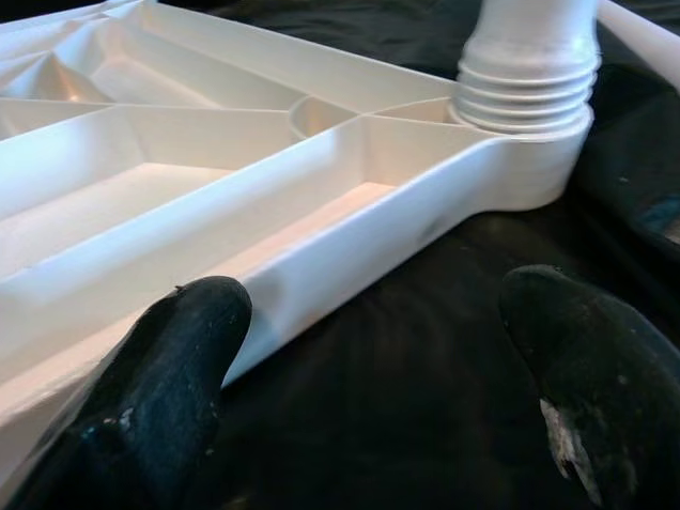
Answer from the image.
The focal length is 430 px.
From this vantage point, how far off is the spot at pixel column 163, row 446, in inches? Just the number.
2.4
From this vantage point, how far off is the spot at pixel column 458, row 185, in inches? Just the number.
6.0
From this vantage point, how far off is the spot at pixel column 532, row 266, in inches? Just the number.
3.6
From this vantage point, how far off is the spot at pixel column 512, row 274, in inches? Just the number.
3.8
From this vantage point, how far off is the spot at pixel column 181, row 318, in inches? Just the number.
2.9
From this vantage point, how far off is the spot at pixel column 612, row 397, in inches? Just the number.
2.6
